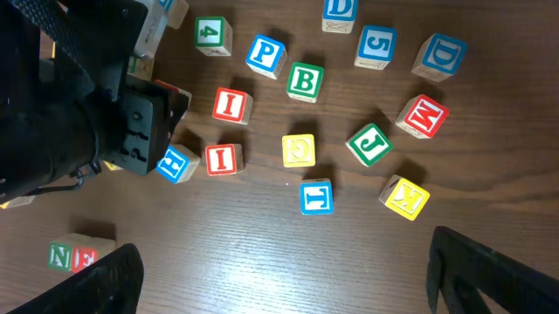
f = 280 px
The estimated depth of the yellow-faced cube near [298, 144] from the camera is 0.271 m.
The image puts the green-edged cube near [369, 145] at a depth of 0.261 m.
Measured at the fingertips, my distance to the blue cube near [315, 188] is 0.178 m.
The left/right gap between the gripper fingers and the yellow-faced cube near [298, 144] measures 0.019 m right.
